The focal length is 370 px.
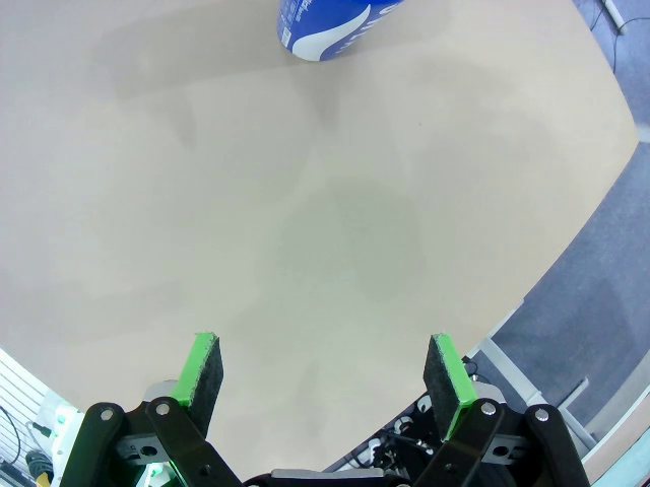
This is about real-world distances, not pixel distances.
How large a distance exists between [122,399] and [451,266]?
12.33 inches

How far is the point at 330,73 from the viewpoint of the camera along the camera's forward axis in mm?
224

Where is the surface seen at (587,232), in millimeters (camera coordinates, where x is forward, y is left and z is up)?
(1350, -1168, 91)

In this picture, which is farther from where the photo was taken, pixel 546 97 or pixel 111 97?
pixel 546 97

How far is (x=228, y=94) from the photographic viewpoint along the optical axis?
0.218 meters

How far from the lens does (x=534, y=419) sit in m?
0.082

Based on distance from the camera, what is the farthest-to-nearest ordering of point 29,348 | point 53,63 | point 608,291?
point 608,291
point 29,348
point 53,63

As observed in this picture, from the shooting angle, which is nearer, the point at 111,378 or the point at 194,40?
the point at 194,40

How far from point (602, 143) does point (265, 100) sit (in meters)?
0.314

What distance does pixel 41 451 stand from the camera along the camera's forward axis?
0.427 meters

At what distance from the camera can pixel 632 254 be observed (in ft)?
4.766

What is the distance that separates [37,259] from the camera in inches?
8.96

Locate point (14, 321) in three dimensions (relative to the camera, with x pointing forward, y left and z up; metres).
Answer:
(0.239, 0.279, -0.061)

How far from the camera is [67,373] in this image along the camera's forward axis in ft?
0.864

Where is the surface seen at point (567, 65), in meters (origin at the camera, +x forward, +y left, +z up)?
(0.244, -0.213, 0.166)

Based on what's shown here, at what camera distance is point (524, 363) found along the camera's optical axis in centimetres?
154.5

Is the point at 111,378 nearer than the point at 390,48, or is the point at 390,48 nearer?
the point at 390,48

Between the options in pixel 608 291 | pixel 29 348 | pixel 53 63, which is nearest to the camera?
pixel 53 63

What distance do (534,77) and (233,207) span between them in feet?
0.859

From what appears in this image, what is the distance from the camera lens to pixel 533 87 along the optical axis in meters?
0.247

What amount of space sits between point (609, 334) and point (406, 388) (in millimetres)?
2045

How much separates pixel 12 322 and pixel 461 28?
1.465ft

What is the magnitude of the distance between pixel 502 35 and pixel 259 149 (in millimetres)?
210
